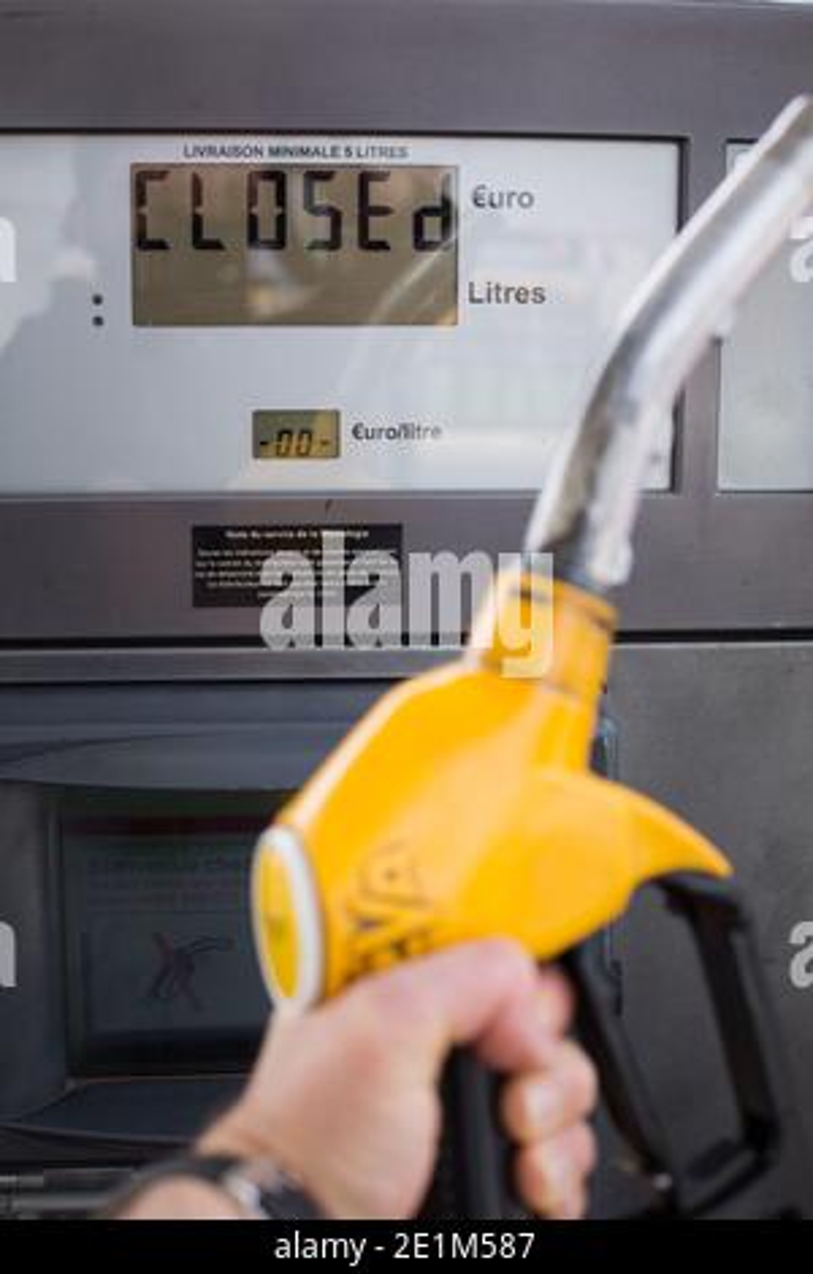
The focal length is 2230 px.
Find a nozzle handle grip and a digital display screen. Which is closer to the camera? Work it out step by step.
Nozzle handle grip: at (738, 1047), depth ~ 81.6 cm
Digital display screen: at (294, 245), depth ~ 120.2 cm
Depths: 81.6 < 120.2
Closer to the camera: nozzle handle grip
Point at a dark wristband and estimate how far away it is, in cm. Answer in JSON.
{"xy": [231, 1180], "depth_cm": 74.9}
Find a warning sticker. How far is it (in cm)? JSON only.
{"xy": [294, 562], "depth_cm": 121.3}
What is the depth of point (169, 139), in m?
1.187
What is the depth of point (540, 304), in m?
1.222
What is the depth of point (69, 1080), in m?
1.234
